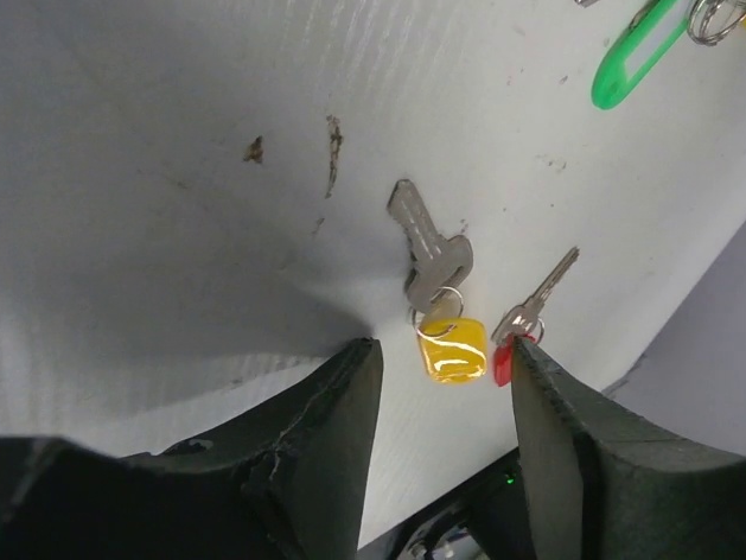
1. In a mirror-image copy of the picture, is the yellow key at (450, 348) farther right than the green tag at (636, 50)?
Yes.
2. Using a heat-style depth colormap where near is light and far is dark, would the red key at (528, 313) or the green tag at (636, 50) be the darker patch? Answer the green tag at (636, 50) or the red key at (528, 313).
The red key.
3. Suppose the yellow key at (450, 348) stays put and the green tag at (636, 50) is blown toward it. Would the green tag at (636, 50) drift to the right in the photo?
No.
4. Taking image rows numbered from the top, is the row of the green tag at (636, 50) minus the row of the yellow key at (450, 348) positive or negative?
Negative.
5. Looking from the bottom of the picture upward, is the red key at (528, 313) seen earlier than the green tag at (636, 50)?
Yes.
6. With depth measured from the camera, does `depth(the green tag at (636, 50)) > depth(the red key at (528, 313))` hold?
No.
